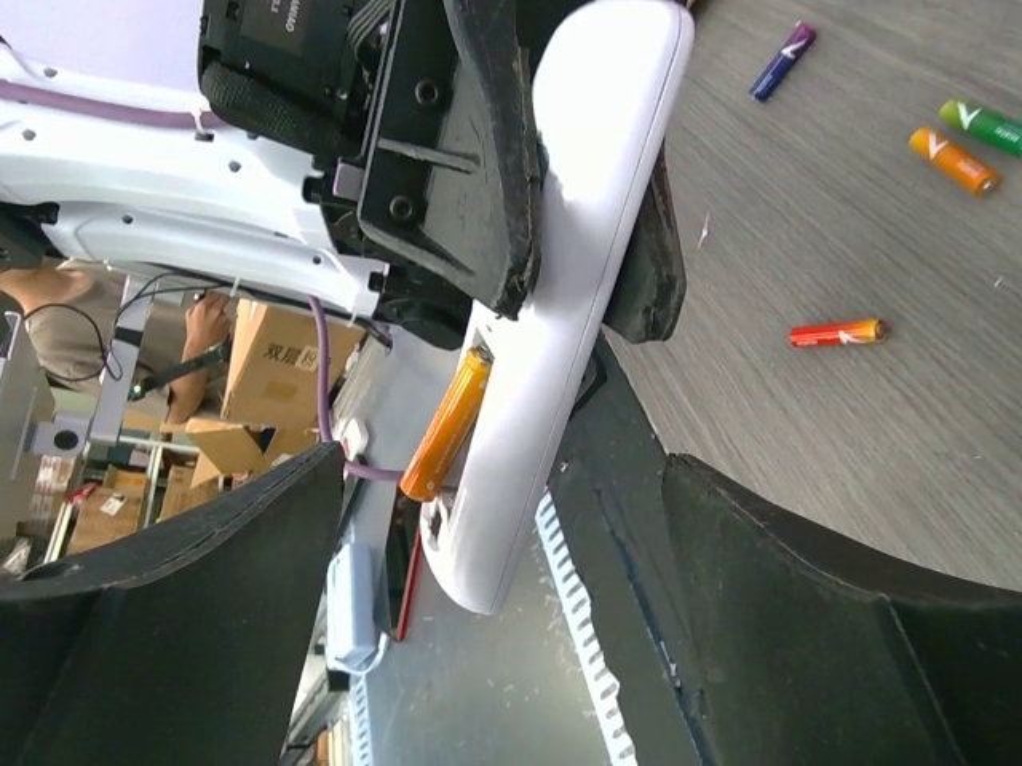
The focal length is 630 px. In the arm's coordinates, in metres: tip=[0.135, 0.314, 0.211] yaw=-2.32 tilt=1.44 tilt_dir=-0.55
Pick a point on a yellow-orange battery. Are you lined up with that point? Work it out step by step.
Yellow-orange battery: at (455, 415)
Spot straight below the gripper: (501, 458)
Gap right in the image ≈ -0.005 m
Gap up in the image ≈ 0.011 m
Image right, in the arm's axes = (cos(yaw), sin(yaw)) = (cos(-2.32), sin(-2.32)) = (-0.681, -0.732)
Image up, in the arm's axes = (-sin(yaw), cos(yaw)) = (0.732, -0.681)
Move = gap right × image right + gap up × image up = -0.005 × (-0.681, -0.732) + 0.011 × (0.732, -0.681) = (0.011, -0.004) m
New position = tip + move = (0.135, 0.314) + (0.011, -0.004) = (0.146, 0.310) m
Length of the move = √(0.011² + (-0.004)²) = 0.012 m
Lined up (within 0.02 m)? 0.012 < 0.02, so yes
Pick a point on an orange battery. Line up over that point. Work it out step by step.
Orange battery: at (867, 331)
Spot straight below the gripper: (501, 458)
Gap right in the image ≈ 0.012 m
Gap up in the image ≈ 0.092 m
Image right, in the arm's axes = (cos(yaw), sin(yaw)) = (cos(-2.32), sin(-2.32)) = (-0.681, -0.732)
Image up, in the arm's axes = (-sin(yaw), cos(yaw)) = (0.732, -0.681)
Move = gap right × image right + gap up × image up = 0.012 × (-0.681, -0.732) + 0.092 × (0.732, -0.681) = (0.059, -0.071) m
New position = tip + move = (0.135, 0.314) + (0.059, -0.071) = (0.194, 0.243) m
Length of the move = √(0.059² + (-0.071)²) = 0.092 m
Already lined up (within 0.02 m)? 0.092 ≥ 0.02, so no
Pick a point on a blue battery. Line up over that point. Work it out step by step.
Blue battery: at (804, 35)
Spot straight below the gripper: (501, 458)
Gap right in the image ≈ 0.025 m
Gap up in the image ≈ 0.273 m
Image right, in the arm's axes = (cos(yaw), sin(yaw)) = (cos(-2.32), sin(-2.32)) = (-0.681, -0.732)
Image up, in the arm's axes = (-sin(yaw), cos(yaw)) = (0.732, -0.681)
Move = gap right × image right + gap up × image up = 0.025 × (-0.681, -0.732) + 0.273 × (0.732, -0.681) = (0.183, -0.204) m
New position = tip + move = (0.135, 0.314) + (0.183, -0.204) = (0.318, 0.110) m
Length of the move = √(0.183² + (-0.204)²) = 0.274 m
Already lined up (within 0.02 m)? 0.274 ≥ 0.02, so no
